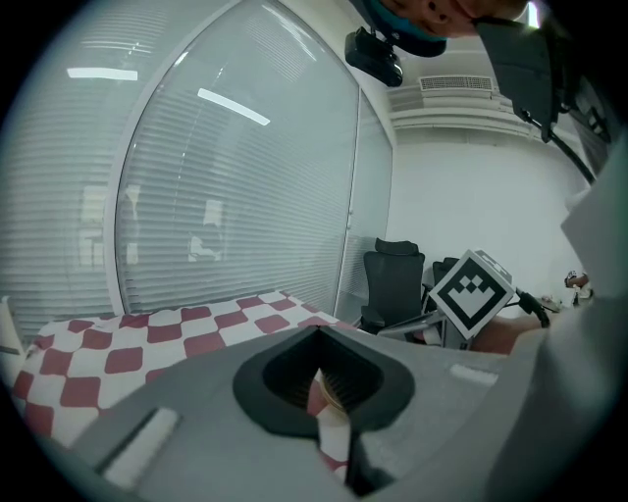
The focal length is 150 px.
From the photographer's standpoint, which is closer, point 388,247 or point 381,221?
point 388,247

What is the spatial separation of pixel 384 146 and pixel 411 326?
1.910 m

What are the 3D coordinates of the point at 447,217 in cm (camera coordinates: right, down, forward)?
(167.5, -42.7, 146.6)

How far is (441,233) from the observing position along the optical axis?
1.513 metres

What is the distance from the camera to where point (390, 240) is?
180.7 centimetres

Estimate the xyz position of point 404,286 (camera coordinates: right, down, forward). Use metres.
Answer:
(0.680, 0.271, 1.001)

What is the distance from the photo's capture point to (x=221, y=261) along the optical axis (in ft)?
1.401

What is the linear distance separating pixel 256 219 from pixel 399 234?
71.65 inches

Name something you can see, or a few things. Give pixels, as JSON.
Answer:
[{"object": "bowl", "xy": [332, 398]}]

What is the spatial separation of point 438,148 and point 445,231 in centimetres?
122.6

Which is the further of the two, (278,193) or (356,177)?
(356,177)

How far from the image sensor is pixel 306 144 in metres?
0.595

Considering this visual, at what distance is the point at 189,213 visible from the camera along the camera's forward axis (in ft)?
1.097

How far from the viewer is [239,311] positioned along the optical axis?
0.388 metres

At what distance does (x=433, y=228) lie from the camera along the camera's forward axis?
1562 mm

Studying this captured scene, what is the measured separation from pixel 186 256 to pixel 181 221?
3.98 inches

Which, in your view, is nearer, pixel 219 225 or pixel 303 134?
pixel 219 225

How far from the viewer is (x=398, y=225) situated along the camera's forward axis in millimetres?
1762
